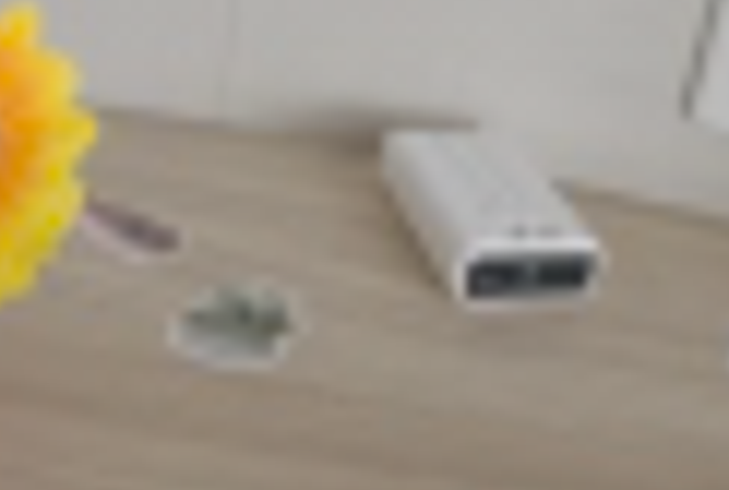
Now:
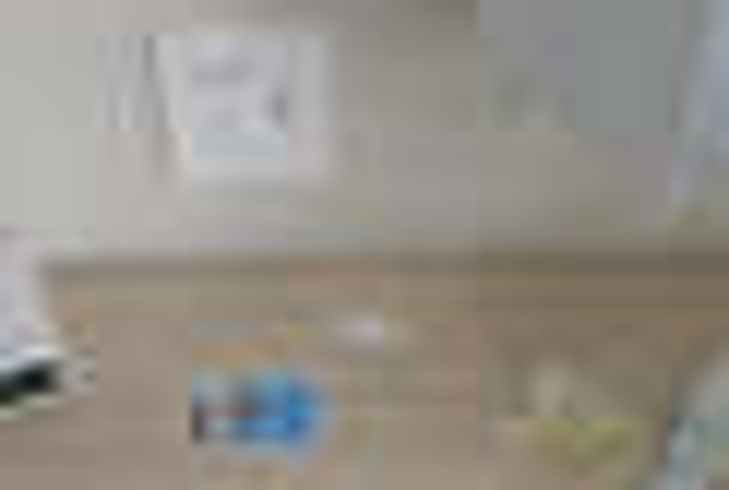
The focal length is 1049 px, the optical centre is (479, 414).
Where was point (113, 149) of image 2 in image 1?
[640, 68]
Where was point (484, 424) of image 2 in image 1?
out of view
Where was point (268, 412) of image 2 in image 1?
out of view
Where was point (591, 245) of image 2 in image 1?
out of view
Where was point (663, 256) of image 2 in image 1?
out of view
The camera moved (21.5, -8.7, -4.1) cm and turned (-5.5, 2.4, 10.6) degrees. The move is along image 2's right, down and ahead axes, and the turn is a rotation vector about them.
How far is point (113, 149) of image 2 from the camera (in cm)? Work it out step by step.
In image 1: (640, 68)
Lens distortion: too large to triangulate
Estimated depth ~ 51.7 cm
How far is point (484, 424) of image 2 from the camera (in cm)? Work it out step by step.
In image 1: out of view, so can't triangulate
Estimated depth ~ 48.8 cm
